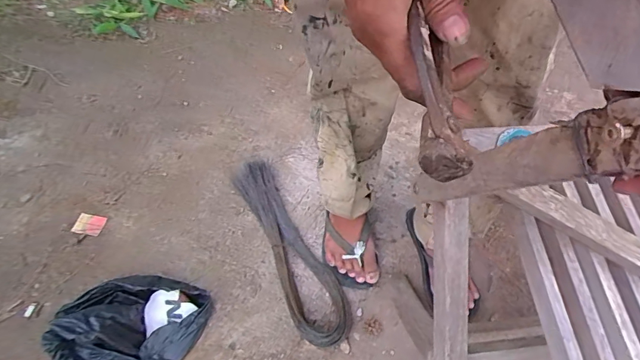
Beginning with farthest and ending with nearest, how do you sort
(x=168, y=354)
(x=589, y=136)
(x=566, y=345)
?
(x=168, y=354) → (x=566, y=345) → (x=589, y=136)

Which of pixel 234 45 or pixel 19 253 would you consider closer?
pixel 19 253

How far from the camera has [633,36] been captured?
0.179 meters

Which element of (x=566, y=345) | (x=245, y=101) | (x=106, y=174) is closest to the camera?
(x=566, y=345)

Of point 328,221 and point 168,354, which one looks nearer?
point 168,354

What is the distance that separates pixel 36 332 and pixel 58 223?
221mm

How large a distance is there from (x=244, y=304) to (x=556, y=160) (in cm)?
68.9

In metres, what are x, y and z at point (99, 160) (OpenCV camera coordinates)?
(-0.518, -0.046, 0.999)

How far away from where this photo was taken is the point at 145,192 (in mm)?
963

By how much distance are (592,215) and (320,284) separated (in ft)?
1.816

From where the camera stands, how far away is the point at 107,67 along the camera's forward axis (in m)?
1.192

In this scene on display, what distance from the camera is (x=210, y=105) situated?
113.4 cm

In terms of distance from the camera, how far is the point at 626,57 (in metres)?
0.183

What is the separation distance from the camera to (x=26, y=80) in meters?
1.162

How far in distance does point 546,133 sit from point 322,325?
0.650 meters

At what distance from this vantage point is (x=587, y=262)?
0.415m

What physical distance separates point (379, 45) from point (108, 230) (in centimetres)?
83.1

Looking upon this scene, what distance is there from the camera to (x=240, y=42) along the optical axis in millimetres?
1304

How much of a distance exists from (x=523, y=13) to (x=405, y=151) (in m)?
0.617

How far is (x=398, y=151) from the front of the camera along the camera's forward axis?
1.060 meters

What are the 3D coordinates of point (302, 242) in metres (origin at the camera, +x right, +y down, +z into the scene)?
(-0.036, 0.133, 0.891)

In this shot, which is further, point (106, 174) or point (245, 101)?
point (245, 101)

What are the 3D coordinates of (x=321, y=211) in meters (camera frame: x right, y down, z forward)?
(0.005, 0.071, 0.936)
